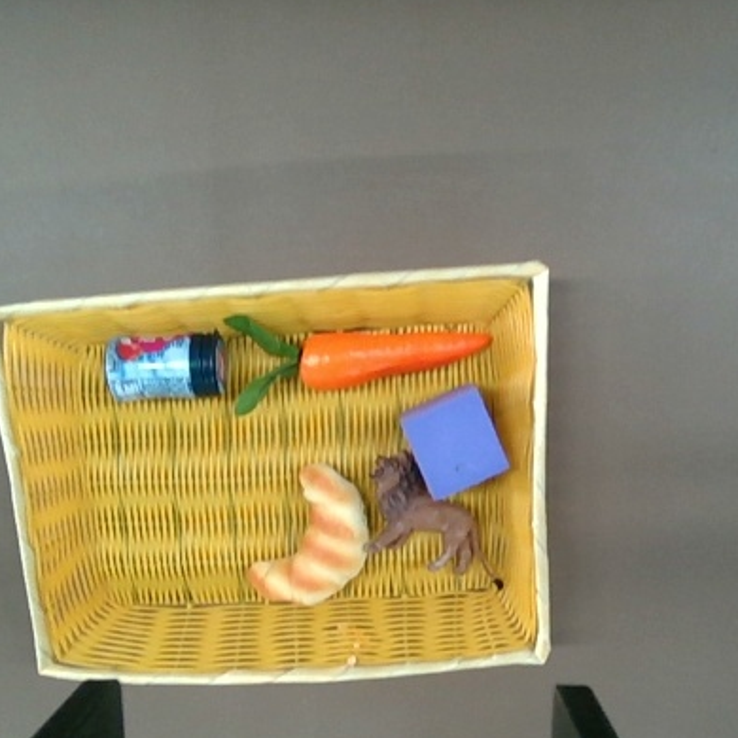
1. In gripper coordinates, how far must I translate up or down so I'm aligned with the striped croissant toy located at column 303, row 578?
Go 9.6 cm down.
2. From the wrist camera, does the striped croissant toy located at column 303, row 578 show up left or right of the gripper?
Should be left.
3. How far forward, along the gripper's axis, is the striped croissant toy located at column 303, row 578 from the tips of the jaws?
About 39.0 cm along the axis.
